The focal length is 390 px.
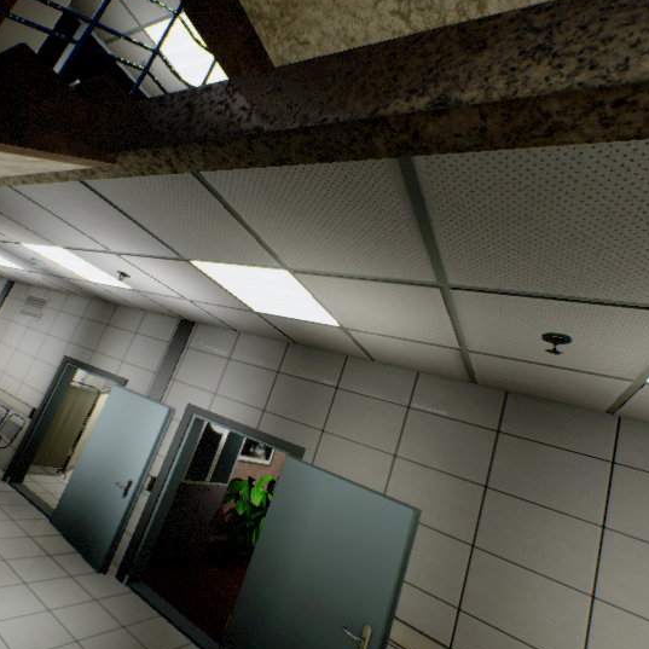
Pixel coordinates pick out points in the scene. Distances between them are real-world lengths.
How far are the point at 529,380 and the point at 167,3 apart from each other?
610 cm

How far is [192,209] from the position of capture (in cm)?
216

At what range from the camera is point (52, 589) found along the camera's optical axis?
12.4 ft

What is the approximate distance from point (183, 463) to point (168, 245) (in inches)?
124

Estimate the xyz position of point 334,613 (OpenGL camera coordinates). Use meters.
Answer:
(0.07, -2.48, -3.25)

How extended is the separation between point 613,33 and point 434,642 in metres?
3.81

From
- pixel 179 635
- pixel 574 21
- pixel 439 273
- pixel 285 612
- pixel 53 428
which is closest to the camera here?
pixel 574 21

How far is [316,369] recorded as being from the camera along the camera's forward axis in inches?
176

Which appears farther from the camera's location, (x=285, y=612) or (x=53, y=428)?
(x=53, y=428)

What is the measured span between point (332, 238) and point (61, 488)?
734 centimetres

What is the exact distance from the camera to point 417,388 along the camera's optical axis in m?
3.93

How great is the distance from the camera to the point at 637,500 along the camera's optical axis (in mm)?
2957

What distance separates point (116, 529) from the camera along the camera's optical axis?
14.6 feet

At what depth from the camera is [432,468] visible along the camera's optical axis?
3.58m

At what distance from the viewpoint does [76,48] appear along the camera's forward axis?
1639 mm

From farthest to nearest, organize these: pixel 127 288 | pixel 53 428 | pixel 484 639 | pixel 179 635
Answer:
pixel 53 428 → pixel 127 288 → pixel 179 635 → pixel 484 639

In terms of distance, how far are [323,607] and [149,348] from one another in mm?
4212

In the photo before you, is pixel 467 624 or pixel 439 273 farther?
pixel 467 624

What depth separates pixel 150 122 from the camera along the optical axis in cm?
165

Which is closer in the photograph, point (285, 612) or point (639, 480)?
point (639, 480)

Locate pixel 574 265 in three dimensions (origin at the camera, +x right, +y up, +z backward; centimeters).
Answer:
(96, 23, -156)

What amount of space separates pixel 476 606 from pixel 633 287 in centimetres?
280

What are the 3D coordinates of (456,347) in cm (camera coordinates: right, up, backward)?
(96, -17, -290)
